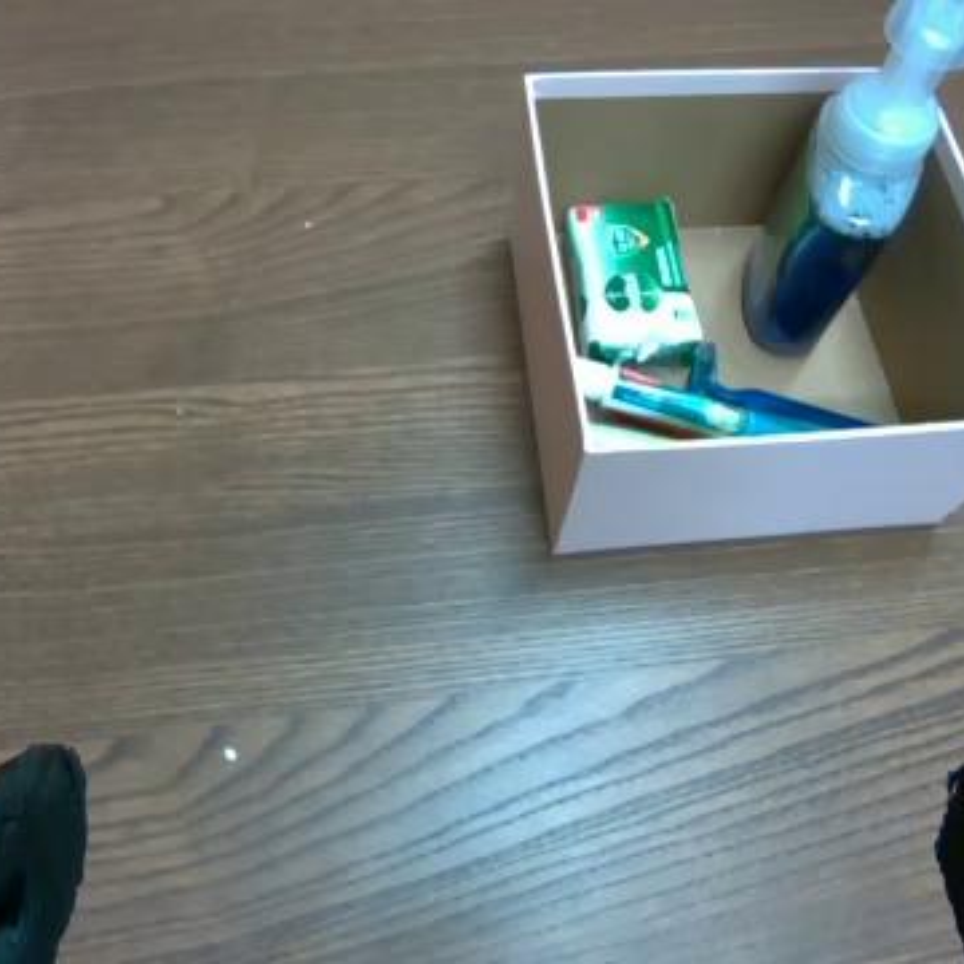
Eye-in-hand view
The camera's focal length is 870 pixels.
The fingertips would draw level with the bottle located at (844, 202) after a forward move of 12.0 in.
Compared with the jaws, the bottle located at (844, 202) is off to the right.
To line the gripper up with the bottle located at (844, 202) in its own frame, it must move 0.8 in up.
